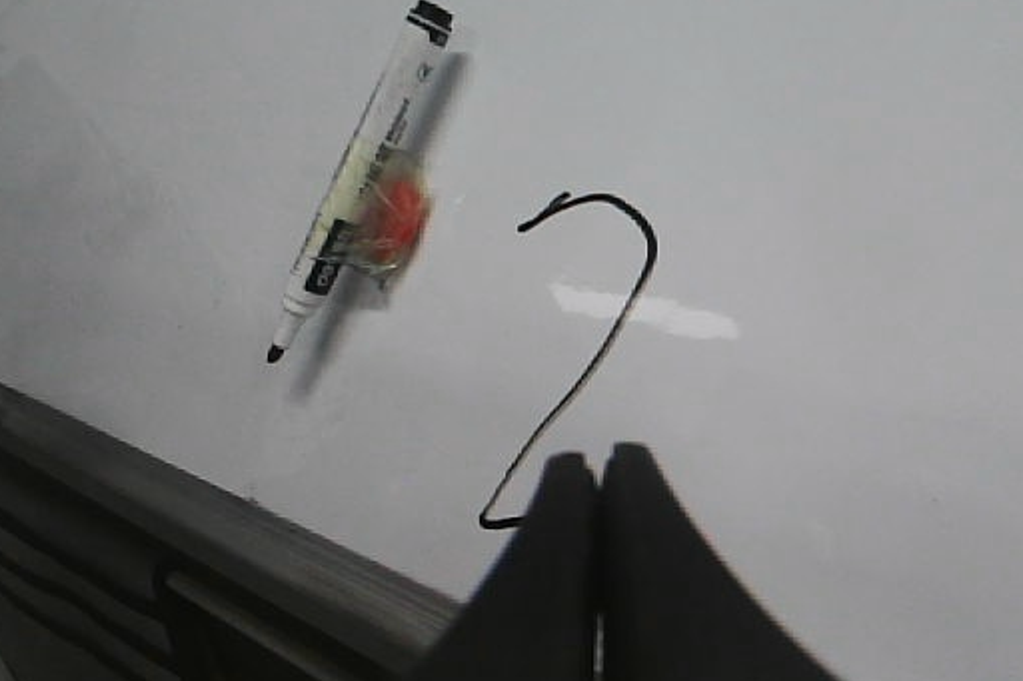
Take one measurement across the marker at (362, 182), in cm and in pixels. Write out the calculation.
Physical span ≈ 13.7 cm
Opposite edges: (283, 353), (443, 11)
Span in the image = sqrt((443 - 283)^2 + (353 - 11)^2) = 378 px
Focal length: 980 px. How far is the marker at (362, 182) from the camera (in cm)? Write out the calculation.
Distance = focal length * physical span / span in the image = 980 * 13.7 / 378 = 35.5 cm
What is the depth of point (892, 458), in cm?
24.4
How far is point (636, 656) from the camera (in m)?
0.074
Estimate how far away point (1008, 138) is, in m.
0.242
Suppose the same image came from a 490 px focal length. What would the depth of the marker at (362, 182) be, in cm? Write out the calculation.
Distance = focal length * physical span / span in the image = 490 * 13.7 / 378 = 17.8 cm
